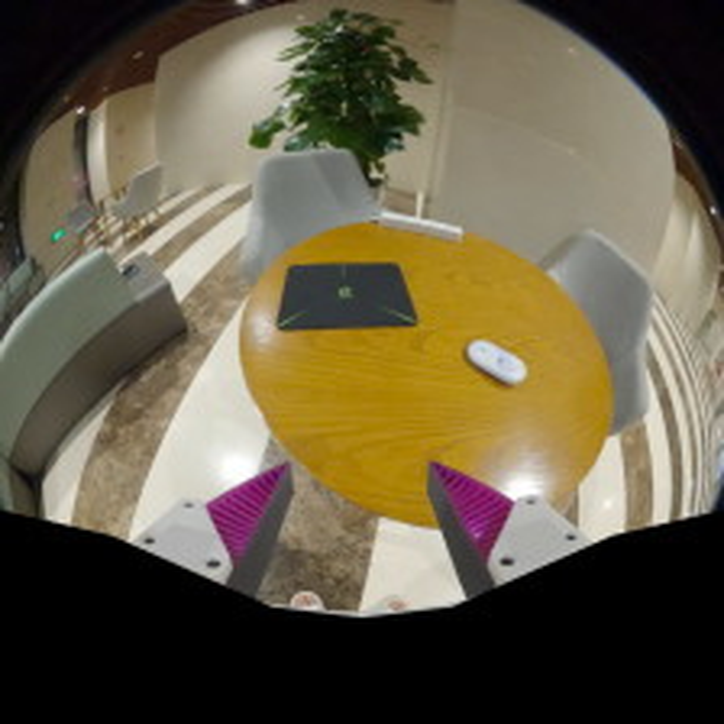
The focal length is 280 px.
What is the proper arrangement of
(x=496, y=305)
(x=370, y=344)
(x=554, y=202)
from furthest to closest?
(x=554, y=202), (x=496, y=305), (x=370, y=344)

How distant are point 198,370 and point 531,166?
1.87m

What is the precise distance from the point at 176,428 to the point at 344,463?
1166 mm

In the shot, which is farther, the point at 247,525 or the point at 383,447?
the point at 383,447

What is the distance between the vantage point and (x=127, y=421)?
1.06 m

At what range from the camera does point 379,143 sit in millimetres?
1206

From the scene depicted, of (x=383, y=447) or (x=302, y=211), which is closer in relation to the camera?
(x=383, y=447)

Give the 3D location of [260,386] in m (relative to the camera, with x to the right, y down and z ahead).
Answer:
(-0.149, 0.037, 0.393)

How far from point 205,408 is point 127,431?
503 millimetres

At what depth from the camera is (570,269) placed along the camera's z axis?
37.21 inches

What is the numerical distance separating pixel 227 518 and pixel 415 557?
1.08 m

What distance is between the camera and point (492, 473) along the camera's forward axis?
1.067 feet

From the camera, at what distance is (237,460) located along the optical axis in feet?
3.47

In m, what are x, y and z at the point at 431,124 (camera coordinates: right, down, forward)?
(0.901, -3.088, 2.605)

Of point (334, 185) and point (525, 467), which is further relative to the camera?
point (334, 185)

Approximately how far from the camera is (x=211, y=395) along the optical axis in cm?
123.7

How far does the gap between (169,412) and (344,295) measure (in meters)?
1.17

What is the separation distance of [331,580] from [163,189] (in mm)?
5967

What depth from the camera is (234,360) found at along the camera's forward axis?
54.57 inches

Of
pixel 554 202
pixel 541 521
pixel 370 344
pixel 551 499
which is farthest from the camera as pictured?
pixel 554 202

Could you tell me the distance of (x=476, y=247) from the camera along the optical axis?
718 millimetres

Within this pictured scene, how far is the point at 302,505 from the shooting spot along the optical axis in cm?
99.6

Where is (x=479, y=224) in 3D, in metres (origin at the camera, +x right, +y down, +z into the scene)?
(0.528, -0.613, 1.088)
